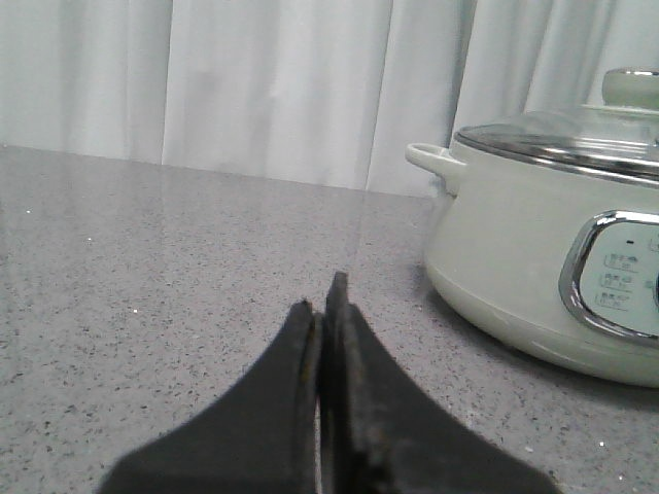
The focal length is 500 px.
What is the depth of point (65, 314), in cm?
32.7
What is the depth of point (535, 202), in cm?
30.7
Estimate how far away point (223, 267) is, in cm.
43.2
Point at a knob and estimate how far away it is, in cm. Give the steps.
Position in the image: (630, 86)
Endpoints: (629, 106), (631, 67)
Size in pixels = sqrt((631 - 629)^2 + (106 - 67)^2) = 39 px
Physical size: about 2.7 cm
Depth = focal length * physical size / size in pixels = 500 * 2.7 / 39 = 34.6 cm
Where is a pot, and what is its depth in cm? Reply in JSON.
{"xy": [535, 257], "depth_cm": 30.9}
